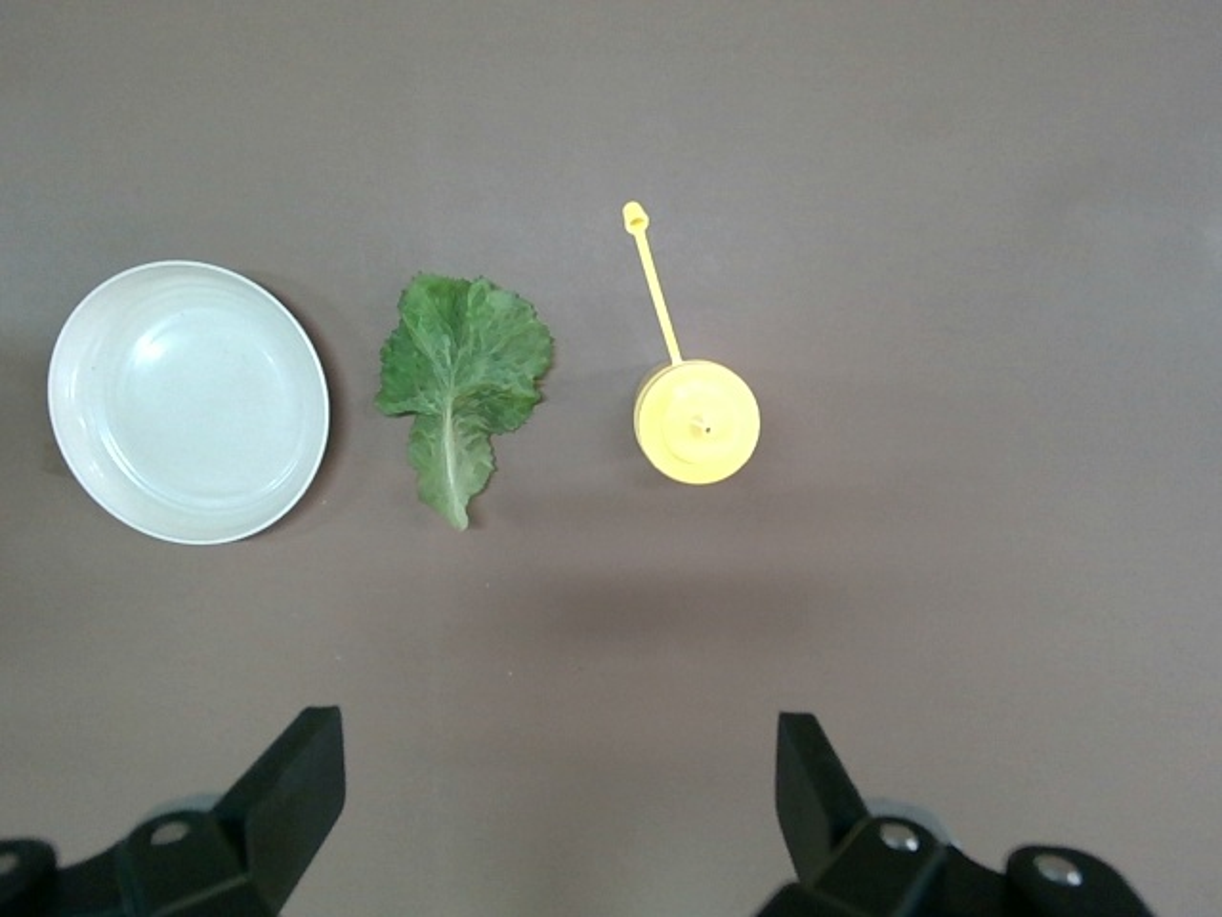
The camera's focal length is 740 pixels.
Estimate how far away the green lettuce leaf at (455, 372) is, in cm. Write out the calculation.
Physical size ≈ 13.6 cm
Edges: (408, 456), (503, 290)
Size in the image = sqrt((503 - 408)^2 + (456 - 290)^2) = 191 px
Depth = focal length * physical size / size in the image = 740 * 13.6 / 191 = 52.7 cm
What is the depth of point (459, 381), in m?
0.51
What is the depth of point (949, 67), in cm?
50.0
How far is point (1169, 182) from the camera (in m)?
0.51
